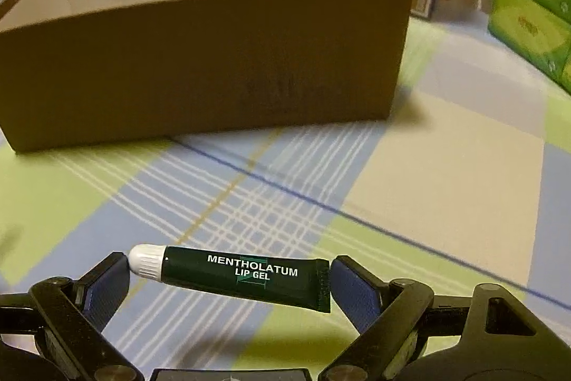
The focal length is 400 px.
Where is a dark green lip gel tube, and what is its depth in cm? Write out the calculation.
Location: (247, 274)
Edges: (227, 295), (234, 254)
Size in pixels = √((234 - 227)² + (295 - 254)²) = 42 px
Actual size ≈ 1.5 cm
Depth = focal length · actual size / size in pixels = 400 · 1.5 / 42 = 14.3 cm
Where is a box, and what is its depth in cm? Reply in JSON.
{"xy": [200, 70], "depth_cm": 27.9}
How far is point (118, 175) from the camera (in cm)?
30.1
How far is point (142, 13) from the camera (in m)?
0.243
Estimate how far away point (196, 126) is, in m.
0.318
